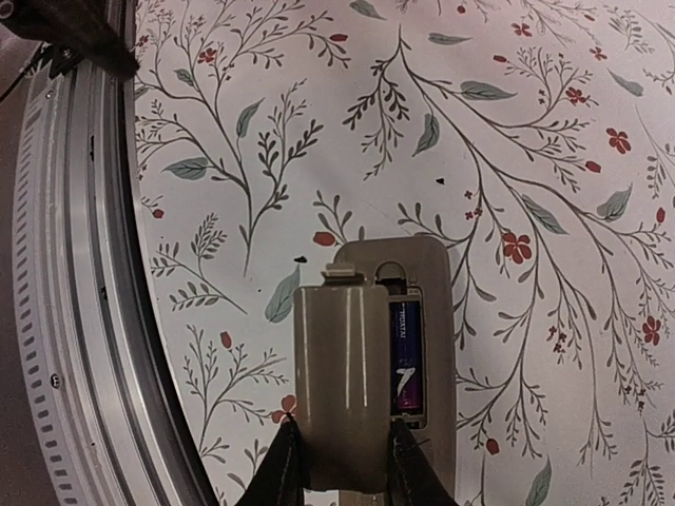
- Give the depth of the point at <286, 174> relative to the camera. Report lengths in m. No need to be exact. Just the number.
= 0.18
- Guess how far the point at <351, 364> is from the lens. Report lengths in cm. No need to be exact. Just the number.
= 8
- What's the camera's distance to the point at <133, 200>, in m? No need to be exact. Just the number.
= 0.20
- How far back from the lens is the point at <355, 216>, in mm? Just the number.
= 172
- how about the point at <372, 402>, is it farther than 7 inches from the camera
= nope
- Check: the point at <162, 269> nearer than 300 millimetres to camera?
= yep
